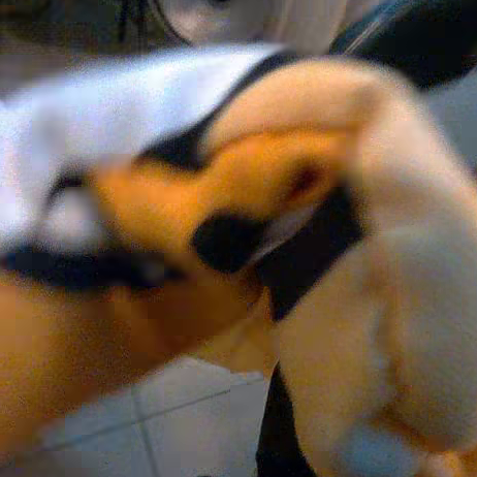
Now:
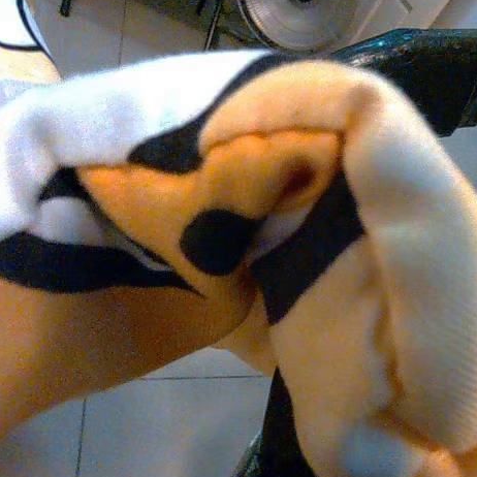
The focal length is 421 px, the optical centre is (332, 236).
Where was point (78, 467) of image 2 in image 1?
out of view
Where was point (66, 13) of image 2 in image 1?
out of view
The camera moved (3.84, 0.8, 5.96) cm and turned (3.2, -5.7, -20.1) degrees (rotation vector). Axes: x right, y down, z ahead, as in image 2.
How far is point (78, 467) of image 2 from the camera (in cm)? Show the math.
In image 1: out of view, so can't triangulate
Estimated depth ≈ 59.0 cm
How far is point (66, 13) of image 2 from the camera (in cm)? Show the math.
In image 1: out of view, so can't triangulate
Estimated depth ≈ 90.4 cm
